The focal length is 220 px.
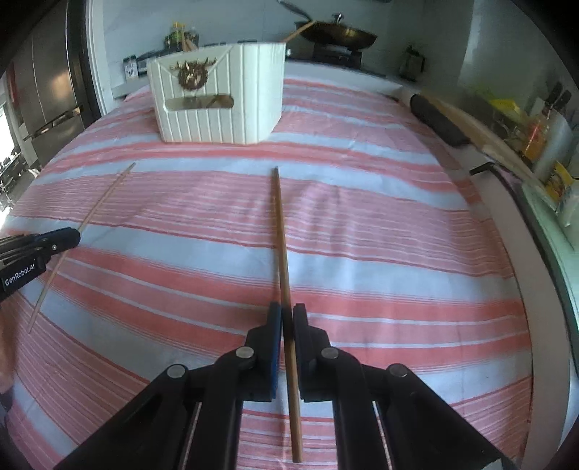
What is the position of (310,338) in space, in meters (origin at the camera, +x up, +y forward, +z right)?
(-0.041, 0.082, 0.009)

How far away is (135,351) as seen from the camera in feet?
0.327

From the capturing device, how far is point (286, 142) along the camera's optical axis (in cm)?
25.7

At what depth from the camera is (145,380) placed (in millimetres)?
89

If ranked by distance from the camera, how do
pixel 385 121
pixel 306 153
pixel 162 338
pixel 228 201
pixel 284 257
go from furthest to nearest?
1. pixel 385 121
2. pixel 306 153
3. pixel 228 201
4. pixel 284 257
5. pixel 162 338

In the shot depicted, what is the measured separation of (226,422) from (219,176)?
0.674 feet

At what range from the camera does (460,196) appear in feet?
0.706

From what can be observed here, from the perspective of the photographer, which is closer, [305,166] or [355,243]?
[355,243]

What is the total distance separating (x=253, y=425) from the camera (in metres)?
0.084

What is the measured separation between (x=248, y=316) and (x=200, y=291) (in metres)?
0.036

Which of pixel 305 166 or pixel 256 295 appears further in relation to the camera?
pixel 305 166

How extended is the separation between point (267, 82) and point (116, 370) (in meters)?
0.293

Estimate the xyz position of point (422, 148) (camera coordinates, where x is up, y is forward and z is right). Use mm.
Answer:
(137, 283, 206)

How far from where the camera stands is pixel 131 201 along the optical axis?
18.2 centimetres

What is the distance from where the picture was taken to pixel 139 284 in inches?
5.10

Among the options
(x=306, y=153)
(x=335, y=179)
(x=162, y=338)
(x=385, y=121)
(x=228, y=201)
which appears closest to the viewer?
(x=162, y=338)

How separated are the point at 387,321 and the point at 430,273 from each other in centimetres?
6.1

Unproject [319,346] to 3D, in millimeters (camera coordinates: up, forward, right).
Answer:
(-43, 78, 12)

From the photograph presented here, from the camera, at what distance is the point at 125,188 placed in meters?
0.195

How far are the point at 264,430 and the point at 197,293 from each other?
0.094 metres

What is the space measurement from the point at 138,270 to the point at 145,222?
4.9cm

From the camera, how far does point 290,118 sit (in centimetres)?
30.8

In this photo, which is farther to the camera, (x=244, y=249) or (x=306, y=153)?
(x=306, y=153)
